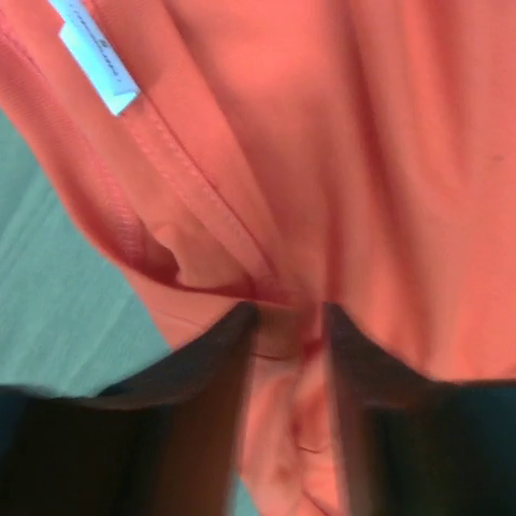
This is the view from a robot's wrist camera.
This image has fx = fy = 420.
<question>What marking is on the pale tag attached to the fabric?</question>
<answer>Small dark printed lettering</answer>
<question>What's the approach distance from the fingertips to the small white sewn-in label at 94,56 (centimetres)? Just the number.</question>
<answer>4.2</answer>
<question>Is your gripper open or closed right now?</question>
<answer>It looks partly open, with a gap between the fingertips.</answer>
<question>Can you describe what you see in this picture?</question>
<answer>Two dark, blurry gripper fingers are in front of a reddish-orange fabric garment with a small pale label, lying on a green surface.</answer>
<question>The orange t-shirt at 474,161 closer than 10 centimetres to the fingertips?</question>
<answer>yep</answer>
